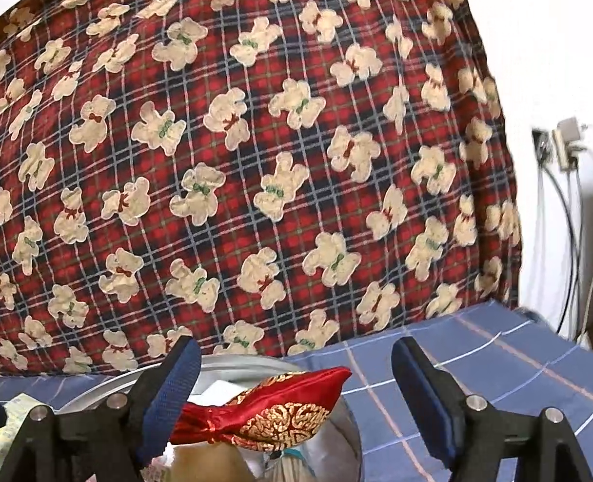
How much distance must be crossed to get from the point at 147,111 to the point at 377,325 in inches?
17.06

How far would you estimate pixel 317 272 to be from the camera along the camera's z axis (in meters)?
0.395

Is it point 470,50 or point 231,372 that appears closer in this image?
point 231,372

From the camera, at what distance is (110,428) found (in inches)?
2.18

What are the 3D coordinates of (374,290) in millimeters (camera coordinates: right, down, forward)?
(108, 67, 404)

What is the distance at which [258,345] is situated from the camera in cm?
39.9

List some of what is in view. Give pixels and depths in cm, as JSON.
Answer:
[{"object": "pouch", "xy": [282, 407], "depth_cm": 14.8}]

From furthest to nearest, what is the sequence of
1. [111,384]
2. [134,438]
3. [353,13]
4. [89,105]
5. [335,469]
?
1. [353,13]
2. [89,105]
3. [111,384]
4. [335,469]
5. [134,438]

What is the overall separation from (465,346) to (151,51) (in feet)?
1.836

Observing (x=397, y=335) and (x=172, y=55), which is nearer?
(x=172, y=55)

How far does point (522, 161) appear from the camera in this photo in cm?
43.5

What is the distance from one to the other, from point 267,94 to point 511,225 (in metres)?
0.415

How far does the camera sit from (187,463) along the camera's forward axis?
14.1cm

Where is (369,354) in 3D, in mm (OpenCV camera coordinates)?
(96, 147, 361)

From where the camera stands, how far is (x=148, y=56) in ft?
1.000

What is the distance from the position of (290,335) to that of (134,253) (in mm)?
239

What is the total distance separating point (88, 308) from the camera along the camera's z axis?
342 millimetres

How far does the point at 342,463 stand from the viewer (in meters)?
0.179
